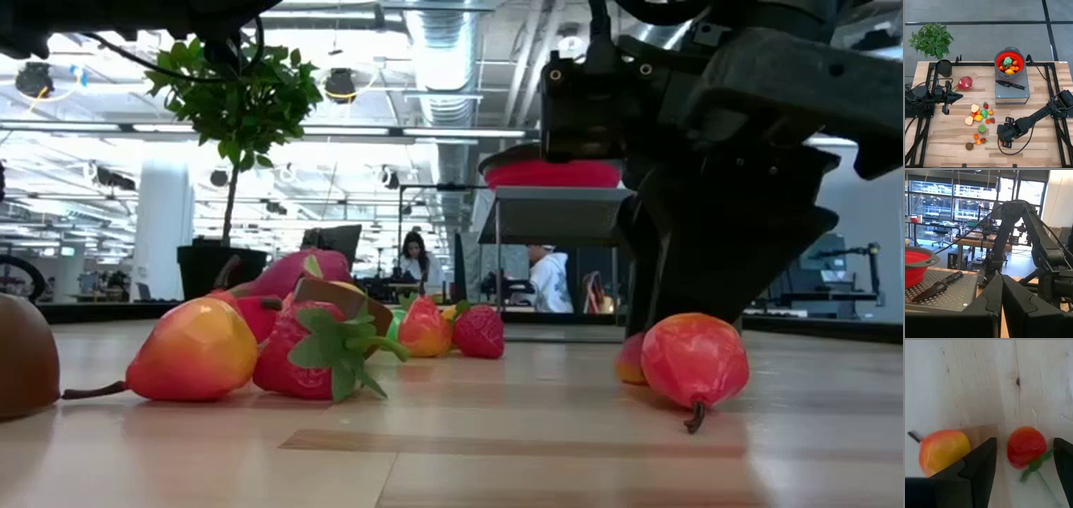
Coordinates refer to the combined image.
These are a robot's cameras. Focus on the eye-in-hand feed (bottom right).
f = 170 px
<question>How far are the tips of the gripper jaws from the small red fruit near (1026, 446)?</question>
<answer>0.7 centimeters</answer>
